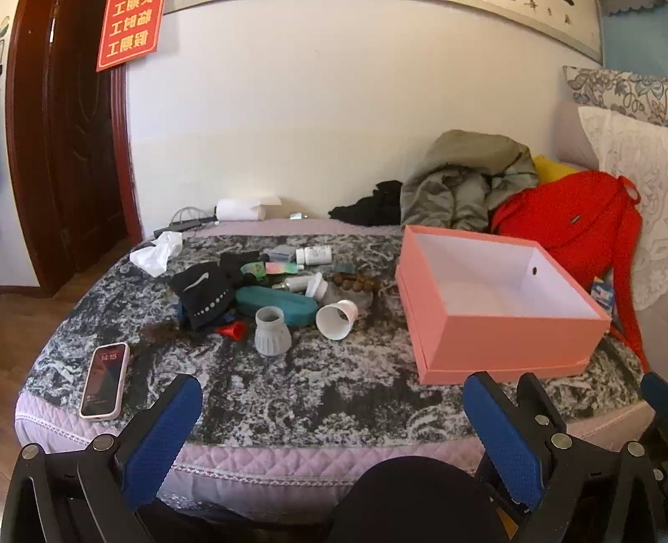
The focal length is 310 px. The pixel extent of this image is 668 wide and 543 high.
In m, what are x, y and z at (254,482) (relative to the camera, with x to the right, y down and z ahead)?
(-0.095, 0.241, 0.313)

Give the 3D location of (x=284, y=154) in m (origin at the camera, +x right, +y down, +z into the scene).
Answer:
(-0.160, -0.417, 0.950)

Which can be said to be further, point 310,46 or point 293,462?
point 310,46

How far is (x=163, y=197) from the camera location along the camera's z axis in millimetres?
1001

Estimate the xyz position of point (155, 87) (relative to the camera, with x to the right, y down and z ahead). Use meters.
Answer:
(-0.618, -0.672, 0.791)

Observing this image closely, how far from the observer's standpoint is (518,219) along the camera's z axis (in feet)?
2.31

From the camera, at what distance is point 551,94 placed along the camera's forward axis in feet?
2.61

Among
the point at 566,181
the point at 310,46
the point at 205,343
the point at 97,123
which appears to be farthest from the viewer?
the point at 97,123

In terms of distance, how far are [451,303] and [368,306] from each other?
17.4 cm

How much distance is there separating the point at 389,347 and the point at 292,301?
7.02 inches

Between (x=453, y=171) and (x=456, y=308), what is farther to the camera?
(x=453, y=171)

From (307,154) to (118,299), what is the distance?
0.71 metres

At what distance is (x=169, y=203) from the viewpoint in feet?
3.33

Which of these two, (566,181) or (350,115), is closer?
(566,181)

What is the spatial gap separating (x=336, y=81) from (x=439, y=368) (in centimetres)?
86.8

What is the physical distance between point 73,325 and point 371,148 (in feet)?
3.17

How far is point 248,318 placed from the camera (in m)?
0.53

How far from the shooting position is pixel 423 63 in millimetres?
791

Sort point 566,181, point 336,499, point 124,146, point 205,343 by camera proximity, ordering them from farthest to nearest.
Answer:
point 124,146, point 566,181, point 205,343, point 336,499

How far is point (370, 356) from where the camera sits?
463 mm

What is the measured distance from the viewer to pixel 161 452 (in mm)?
65

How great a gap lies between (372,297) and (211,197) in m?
0.74

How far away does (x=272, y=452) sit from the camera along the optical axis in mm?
331
